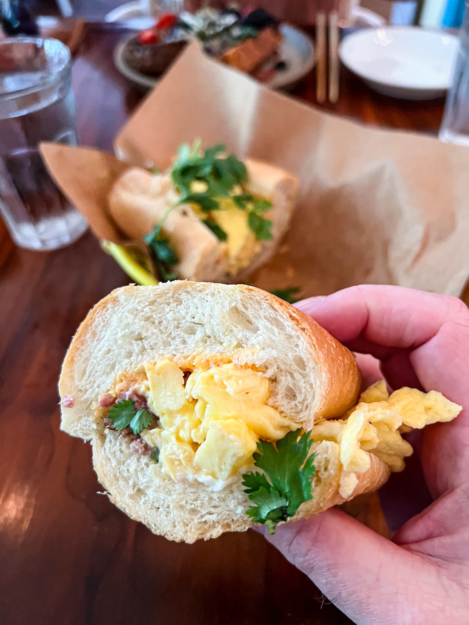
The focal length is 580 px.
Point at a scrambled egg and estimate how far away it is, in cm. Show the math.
Location: (209, 420)
Endpoints: (150, 408), (295, 428)
Span in the image = √((295 - 150)² + (428 - 408)²) = 146 px
True span ≈ 4.6 cm
Depth = focal length × true span / span in the image = 580 × 4.6 / 146 = 18.3 cm
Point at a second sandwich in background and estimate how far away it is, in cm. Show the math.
Location: (206, 212)
Endpoints: (110, 212), (290, 212)
Span in the image = 290 - 110 = 180 px
True span ≈ 9.9 cm
Depth = focal length × true span / span in the image = 580 × 9.9 / 180 = 31.9 cm
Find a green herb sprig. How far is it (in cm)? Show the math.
Location: (207, 198)
Endpoints: (157, 270), (237, 159)
Span in the image = √((237 - 157)² + (270 - 159)²) = 137 px
True span ≈ 7.5 cm
Depth = focal length × true span / span in the image = 580 × 7.5 / 137 = 31.8 cm
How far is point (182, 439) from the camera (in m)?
0.186
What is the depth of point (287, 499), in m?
0.176
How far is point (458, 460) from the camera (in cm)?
20.0
